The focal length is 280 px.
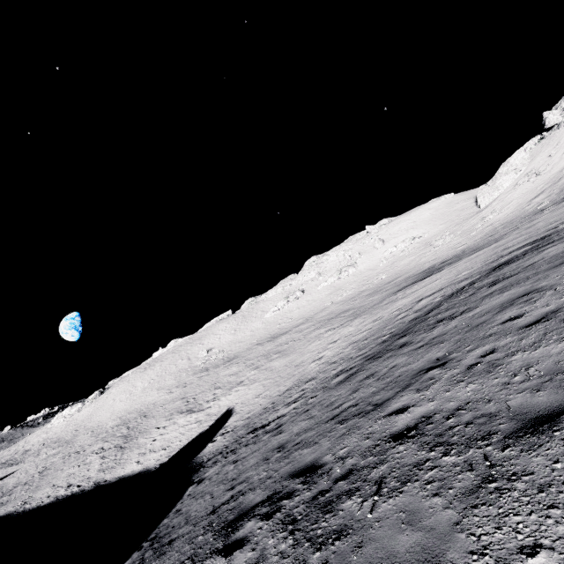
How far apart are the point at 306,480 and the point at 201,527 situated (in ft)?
11.7

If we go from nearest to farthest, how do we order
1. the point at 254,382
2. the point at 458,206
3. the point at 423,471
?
1. the point at 423,471
2. the point at 254,382
3. the point at 458,206

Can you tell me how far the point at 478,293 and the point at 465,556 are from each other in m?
13.2

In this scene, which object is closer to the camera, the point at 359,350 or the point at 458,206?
the point at 359,350

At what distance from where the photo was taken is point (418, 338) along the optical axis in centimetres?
1182

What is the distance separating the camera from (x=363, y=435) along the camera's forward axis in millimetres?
6090

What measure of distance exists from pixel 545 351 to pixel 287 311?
2655 inches

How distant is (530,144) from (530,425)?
252 feet

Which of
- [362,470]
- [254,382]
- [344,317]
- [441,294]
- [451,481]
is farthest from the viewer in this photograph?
[344,317]

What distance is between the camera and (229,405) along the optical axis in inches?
1256

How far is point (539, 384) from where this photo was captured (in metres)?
4.22

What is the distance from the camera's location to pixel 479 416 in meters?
4.34

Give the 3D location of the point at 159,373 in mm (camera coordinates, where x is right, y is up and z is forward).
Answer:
(-29153, -21630, 66875)

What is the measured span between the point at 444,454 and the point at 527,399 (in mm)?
1443

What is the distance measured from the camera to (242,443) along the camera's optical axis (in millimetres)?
16141

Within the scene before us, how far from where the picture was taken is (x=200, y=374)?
5594 cm

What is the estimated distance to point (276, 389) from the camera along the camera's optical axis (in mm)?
26891

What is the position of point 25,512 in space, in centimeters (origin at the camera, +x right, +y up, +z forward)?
(-2485, -2237, 2738)

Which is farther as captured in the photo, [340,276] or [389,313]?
[340,276]

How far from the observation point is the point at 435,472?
12.1 ft

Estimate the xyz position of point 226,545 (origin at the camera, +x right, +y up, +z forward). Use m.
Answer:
(-1.01, -4.82, 5.17)

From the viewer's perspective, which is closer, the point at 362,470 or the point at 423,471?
the point at 423,471

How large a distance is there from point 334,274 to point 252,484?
68219mm
